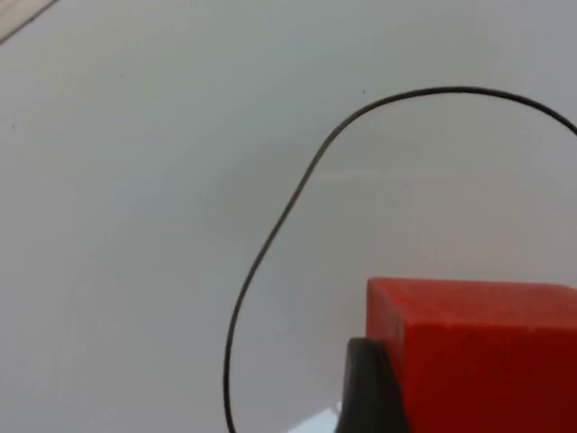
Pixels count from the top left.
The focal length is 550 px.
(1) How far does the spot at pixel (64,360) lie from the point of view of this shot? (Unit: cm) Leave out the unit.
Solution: 15.8
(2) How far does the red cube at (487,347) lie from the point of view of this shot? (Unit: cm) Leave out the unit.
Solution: 8.7
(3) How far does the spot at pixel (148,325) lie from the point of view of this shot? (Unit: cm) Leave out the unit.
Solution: 15.6
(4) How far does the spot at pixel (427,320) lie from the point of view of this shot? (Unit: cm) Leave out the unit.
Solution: 8.7
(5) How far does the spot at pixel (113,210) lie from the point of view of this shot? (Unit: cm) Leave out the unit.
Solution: 15.5
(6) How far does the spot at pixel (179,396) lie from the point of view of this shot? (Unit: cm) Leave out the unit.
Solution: 15.7
